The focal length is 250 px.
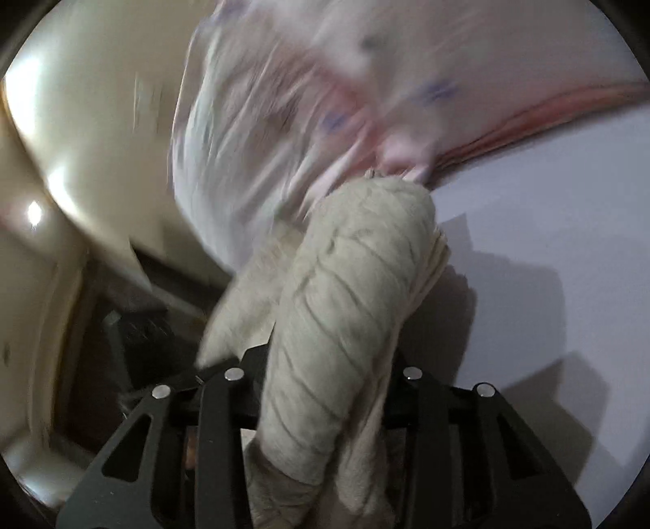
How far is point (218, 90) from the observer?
218mm

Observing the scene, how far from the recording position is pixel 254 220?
0.344 meters

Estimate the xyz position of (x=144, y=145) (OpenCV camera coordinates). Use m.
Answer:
(-0.511, -0.347, 0.514)

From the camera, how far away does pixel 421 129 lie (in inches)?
6.88

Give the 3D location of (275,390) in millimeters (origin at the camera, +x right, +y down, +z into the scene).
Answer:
(-13, 34, 62)

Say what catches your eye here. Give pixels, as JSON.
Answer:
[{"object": "cream wall", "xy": [81, 121]}, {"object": "sheet", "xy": [548, 243]}]

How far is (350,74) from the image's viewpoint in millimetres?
159

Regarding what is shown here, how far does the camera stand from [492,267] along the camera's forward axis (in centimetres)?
12.5

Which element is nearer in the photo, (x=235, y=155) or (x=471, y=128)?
(x=471, y=128)

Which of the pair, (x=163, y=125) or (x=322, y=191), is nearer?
(x=322, y=191)

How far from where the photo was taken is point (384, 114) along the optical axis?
18.0cm

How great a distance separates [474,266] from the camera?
5.37 inches

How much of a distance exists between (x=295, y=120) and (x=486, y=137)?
0.612ft

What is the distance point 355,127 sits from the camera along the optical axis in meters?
0.226

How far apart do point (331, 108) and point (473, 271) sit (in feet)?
0.663

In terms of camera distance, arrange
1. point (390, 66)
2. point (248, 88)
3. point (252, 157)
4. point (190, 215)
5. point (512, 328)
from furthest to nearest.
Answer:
point (190, 215), point (252, 157), point (248, 88), point (390, 66), point (512, 328)

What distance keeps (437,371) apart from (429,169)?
0.547ft

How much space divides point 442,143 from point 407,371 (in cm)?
18.9
